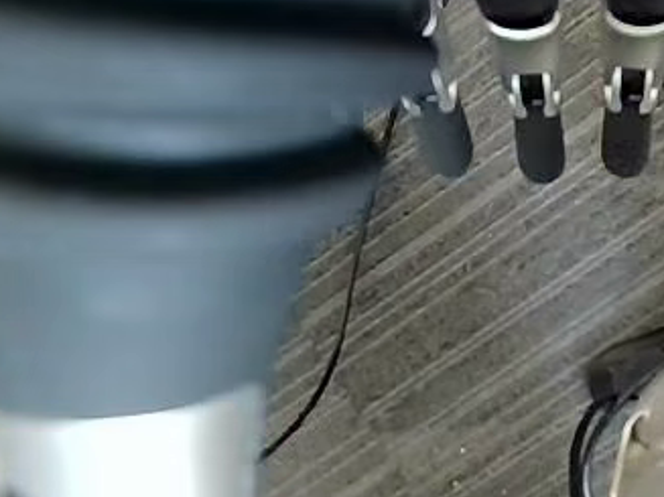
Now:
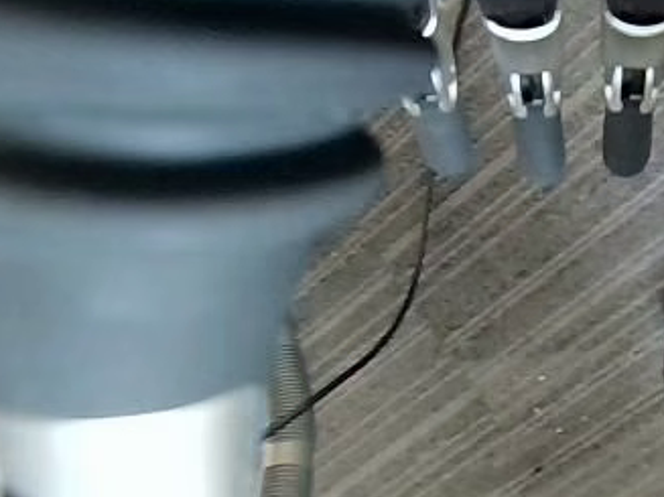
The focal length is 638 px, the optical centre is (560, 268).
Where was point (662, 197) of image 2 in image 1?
[587, 277]
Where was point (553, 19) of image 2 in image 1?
on the gripper
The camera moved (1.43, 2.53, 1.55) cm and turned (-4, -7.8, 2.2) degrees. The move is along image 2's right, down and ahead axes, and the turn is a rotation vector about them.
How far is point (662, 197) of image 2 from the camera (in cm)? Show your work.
Match in image 1: (587, 277)
Lens distortion: small
Corrected for the turn = (587, 277) rotated by (4, 7.8, -2.2) degrees = (675, 229)
Shift in y = 229 - 197 = 32 px
Pixels from centre = 229 - 268 = -39 px
Depth = (focal length · move down - pixels from centre · move ahead) / shift = (638 · 2.53 - (-39) · 1.55) / 32 = (1614.14 - (-60.45)) / 32 = 1674.59 / 32 = 52.3 cm
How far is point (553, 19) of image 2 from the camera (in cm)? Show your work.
Match in image 1: it moves with the camera, so can't triangulate
Depth by eye ≈ 14.0 cm
